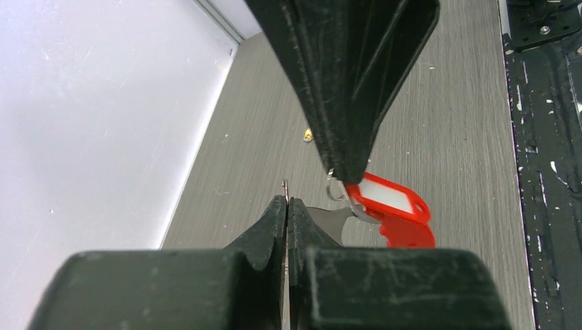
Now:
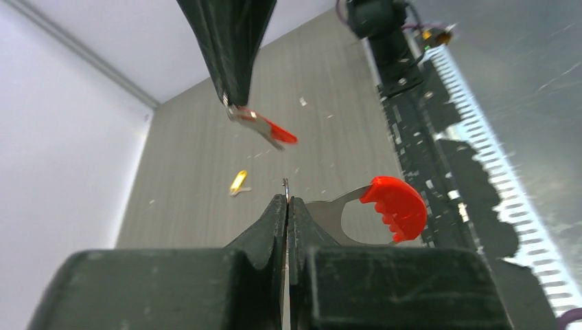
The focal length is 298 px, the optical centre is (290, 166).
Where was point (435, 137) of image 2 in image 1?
[578, 107]
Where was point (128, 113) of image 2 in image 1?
[214, 45]
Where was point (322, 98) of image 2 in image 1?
[426, 45]
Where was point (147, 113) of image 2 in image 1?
[232, 47]
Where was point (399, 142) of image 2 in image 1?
[519, 109]
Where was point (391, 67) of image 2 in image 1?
[533, 9]
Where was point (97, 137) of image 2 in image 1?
[184, 66]
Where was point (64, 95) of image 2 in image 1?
[159, 20]
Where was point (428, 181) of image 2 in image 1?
[552, 163]
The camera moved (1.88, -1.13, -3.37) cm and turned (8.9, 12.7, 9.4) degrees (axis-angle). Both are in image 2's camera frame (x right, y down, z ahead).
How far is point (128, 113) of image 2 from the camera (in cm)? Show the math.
Same point in image 1: (214, 45)
Lens distortion: small
Without the rotation = (214, 45) rotated by (-8.9, -12.7, -9.4) degrees = (128, 108)
Disparity in y = 108 - 113 = -5 px, too small to triangulate
Depth: about 94.9 cm
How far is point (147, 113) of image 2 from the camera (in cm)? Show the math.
Same point in image 1: (232, 47)
Lens distortion: small
Without the rotation = (232, 47) rotated by (-8.9, -12.7, -9.4) degrees = (148, 108)
Disparity in y = 108 - 113 = -5 px, too small to triangulate
Depth: about 101.4 cm
